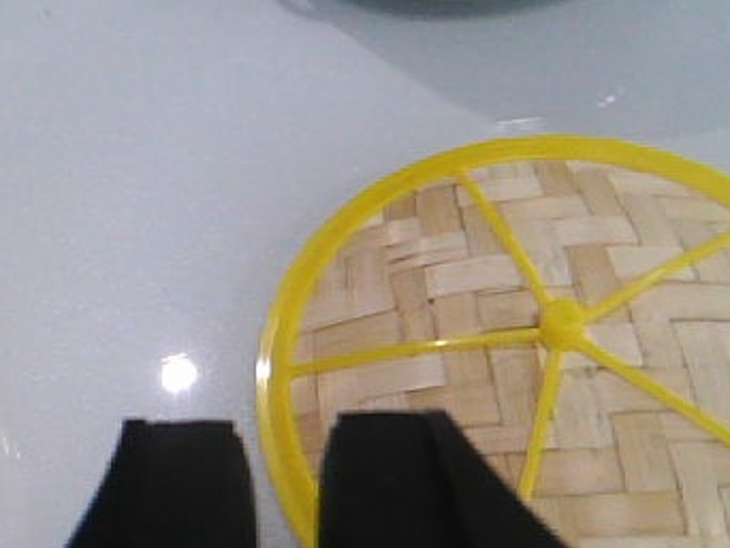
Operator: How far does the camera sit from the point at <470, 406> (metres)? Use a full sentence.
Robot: The camera is separated from the point at <470, 406> by 0.366 metres.
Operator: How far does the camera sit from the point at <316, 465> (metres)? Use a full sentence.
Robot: The camera is separated from the point at <316, 465> by 0.374 metres.
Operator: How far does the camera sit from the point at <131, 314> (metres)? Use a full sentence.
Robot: The camera is separated from the point at <131, 314> by 0.440 metres.
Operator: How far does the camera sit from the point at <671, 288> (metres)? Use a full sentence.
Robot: The camera is separated from the point at <671, 288> by 0.387 metres.
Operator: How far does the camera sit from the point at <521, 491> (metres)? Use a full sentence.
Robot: The camera is separated from the point at <521, 491> by 0.349 metres.
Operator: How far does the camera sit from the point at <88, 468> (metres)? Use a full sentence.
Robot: The camera is separated from the point at <88, 468> by 0.401 metres.
